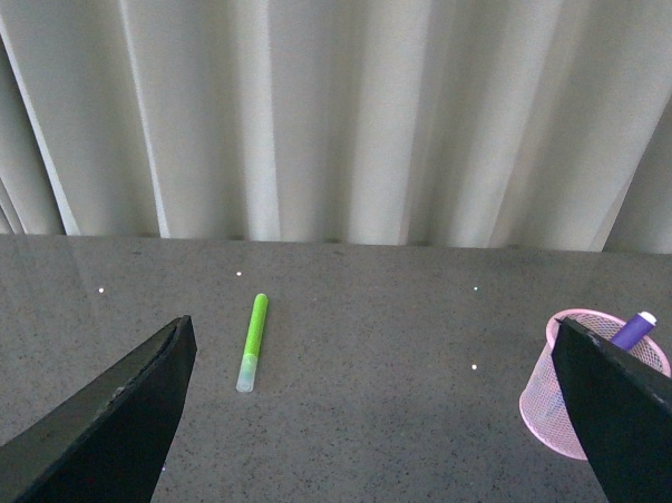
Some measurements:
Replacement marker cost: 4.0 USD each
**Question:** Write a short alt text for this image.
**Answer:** A gripper's view of a dark speckled tabletop with a marker lying on it and a mesh cup at the right.

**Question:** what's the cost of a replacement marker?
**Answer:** 4.0 USD each

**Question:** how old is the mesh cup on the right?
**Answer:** Can't tell its age from a photo.

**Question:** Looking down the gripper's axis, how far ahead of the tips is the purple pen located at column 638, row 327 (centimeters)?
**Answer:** 17.2 centimeters

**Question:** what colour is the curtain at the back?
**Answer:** Light grey

